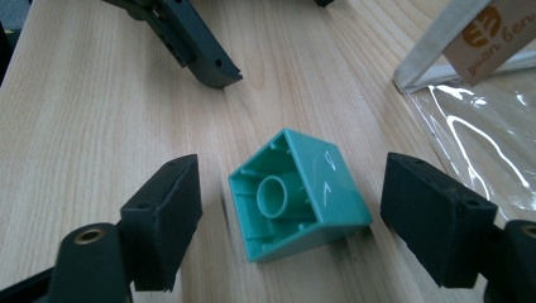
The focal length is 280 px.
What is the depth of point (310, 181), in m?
0.079
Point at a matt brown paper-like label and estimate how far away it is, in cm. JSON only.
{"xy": [491, 41], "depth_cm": 9.1}
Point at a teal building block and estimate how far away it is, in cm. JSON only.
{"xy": [297, 192], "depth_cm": 8.4}
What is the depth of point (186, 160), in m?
0.082
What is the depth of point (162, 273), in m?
0.061
